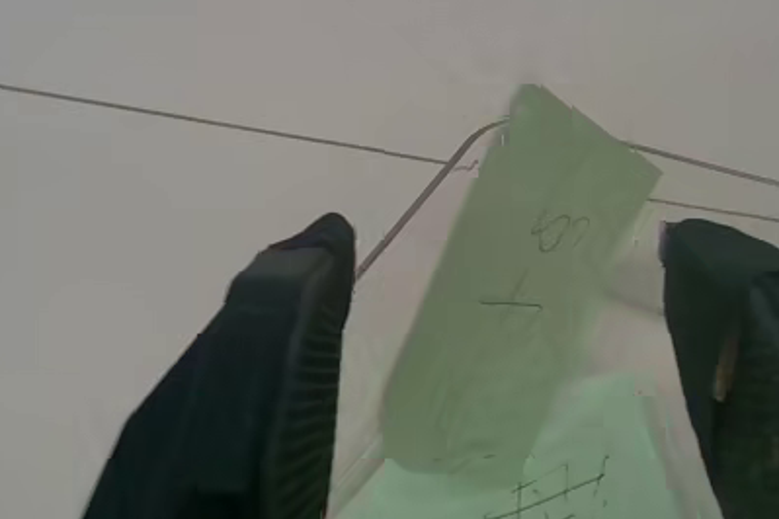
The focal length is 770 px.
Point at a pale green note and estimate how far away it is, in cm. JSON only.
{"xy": [526, 276], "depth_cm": 16.9}
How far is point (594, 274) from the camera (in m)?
0.180
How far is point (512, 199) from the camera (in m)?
0.162
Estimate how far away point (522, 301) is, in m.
0.169
